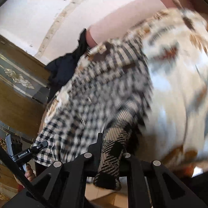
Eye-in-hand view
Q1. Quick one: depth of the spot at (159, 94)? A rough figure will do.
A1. about 19 centimetres

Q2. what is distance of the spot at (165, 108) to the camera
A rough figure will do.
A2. about 16 centimetres

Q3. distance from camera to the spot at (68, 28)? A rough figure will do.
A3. about 82 centimetres

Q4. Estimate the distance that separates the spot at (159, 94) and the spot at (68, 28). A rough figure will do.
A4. about 117 centimetres

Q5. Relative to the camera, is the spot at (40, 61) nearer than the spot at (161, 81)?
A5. no

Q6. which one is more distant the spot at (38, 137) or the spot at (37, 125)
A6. the spot at (37, 125)

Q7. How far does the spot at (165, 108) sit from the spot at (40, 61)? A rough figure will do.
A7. about 162 centimetres

